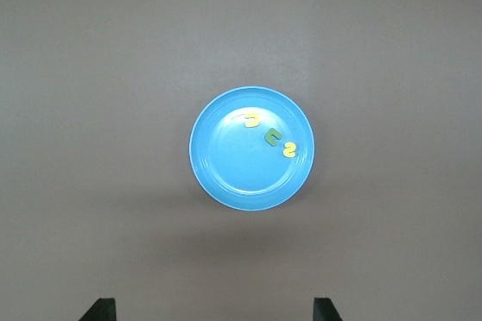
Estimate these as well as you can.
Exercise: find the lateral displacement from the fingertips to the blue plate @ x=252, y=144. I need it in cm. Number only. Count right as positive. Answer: 3.5
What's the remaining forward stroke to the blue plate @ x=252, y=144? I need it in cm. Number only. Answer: 38.9
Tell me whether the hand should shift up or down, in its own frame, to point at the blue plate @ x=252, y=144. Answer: up
